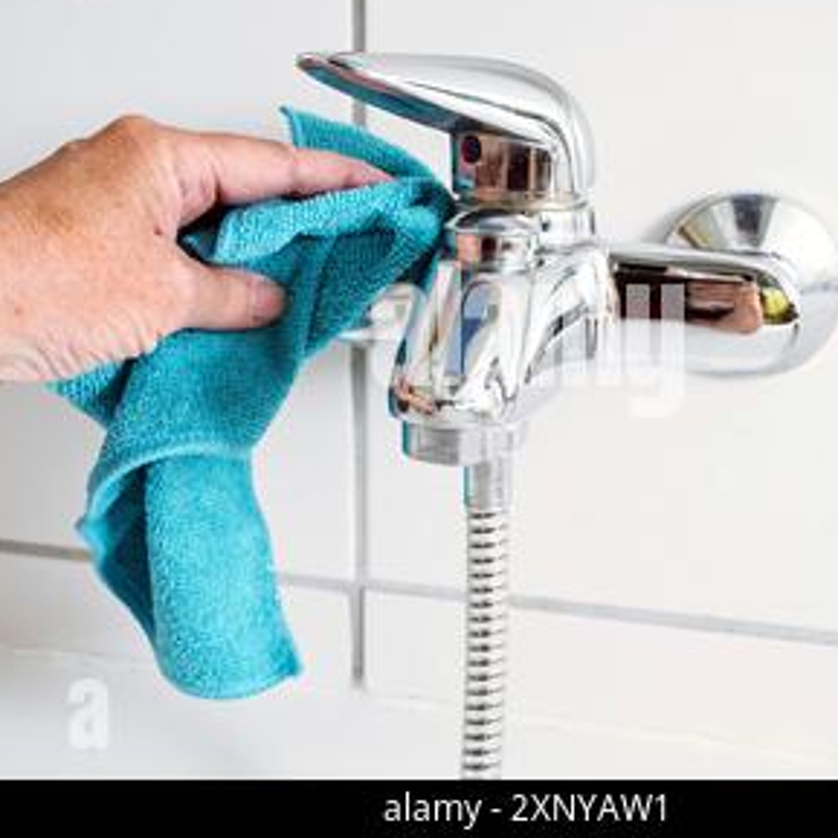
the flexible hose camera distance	746 mm.
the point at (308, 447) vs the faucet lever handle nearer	The faucet lever handle.
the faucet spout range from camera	681 mm.
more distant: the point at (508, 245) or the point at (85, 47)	The point at (85, 47).
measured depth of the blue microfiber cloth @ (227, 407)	755 mm.
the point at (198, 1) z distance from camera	834 mm.
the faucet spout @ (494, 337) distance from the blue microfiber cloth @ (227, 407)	124 mm.
